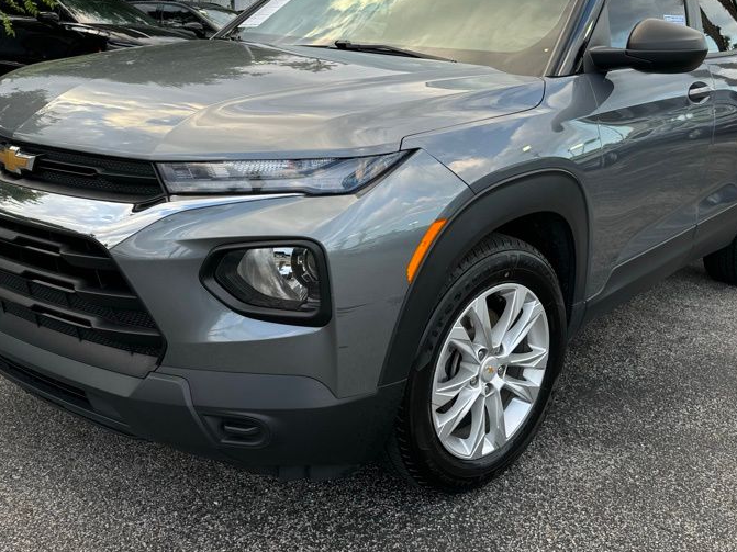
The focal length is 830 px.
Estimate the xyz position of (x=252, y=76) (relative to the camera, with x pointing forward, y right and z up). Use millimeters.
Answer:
(2374, -337, 579)

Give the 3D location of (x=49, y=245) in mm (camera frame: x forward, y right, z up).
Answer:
(1991, -760, 75)

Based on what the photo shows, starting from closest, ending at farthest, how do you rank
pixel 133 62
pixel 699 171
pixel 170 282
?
1. pixel 170 282
2. pixel 133 62
3. pixel 699 171

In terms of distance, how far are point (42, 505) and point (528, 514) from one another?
1364 millimetres

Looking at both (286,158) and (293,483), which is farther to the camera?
(293,483)

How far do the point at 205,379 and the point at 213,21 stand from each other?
39.7 feet

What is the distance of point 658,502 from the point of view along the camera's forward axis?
2.51 metres

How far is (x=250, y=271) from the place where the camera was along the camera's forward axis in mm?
1874

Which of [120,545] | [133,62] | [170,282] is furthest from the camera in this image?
[133,62]

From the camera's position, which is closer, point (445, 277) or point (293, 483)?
point (445, 277)

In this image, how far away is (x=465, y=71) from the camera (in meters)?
2.51

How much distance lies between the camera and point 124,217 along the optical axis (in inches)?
74.3

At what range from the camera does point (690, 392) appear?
3.27 m

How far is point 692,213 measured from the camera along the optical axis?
3420 millimetres

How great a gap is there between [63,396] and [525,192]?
1330mm

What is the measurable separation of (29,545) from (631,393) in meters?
2.16

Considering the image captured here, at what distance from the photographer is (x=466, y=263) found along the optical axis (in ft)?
7.15

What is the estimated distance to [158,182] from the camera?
1.90 m

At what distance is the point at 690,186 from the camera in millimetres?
3314

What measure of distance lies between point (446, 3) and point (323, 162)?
1.33 meters

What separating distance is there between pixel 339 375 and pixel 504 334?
674 millimetres

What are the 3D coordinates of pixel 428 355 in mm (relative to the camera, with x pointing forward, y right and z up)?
(2101, 153, -198)

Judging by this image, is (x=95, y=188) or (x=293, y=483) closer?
(x=95, y=188)
